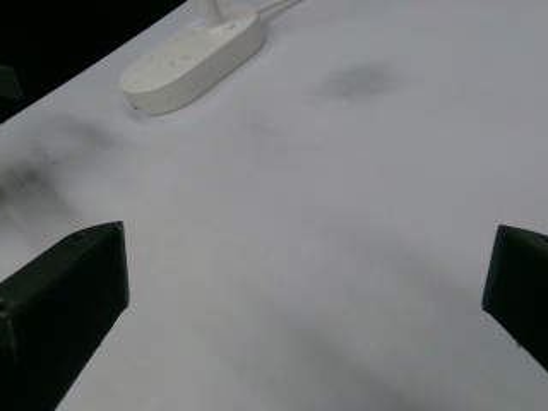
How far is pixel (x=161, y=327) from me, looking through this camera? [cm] 21.4 centimetres
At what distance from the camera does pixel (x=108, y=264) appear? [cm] 8.3 centimetres
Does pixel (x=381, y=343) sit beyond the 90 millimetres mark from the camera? yes
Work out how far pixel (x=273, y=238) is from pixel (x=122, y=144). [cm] 21.5 centimetres
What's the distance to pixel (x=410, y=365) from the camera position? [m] 0.165 metres
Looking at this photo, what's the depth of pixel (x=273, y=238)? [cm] 23.4 centimetres
